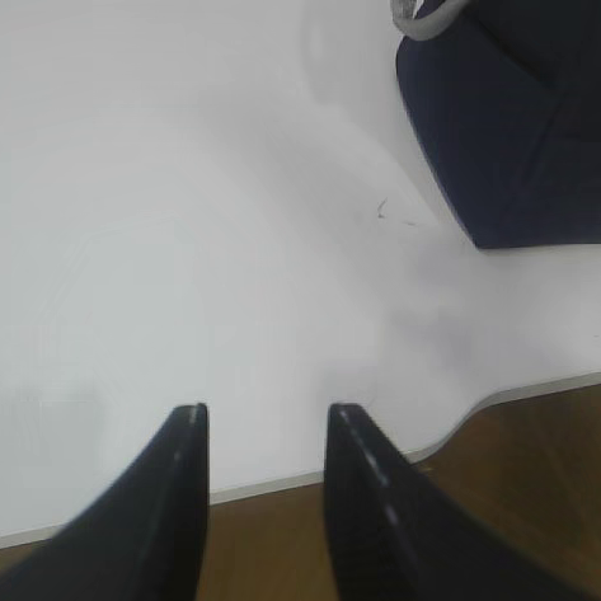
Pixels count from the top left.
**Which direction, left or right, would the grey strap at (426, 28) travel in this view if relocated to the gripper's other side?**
left

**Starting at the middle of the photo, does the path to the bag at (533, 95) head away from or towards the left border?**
away from

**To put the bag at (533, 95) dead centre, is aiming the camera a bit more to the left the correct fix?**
no

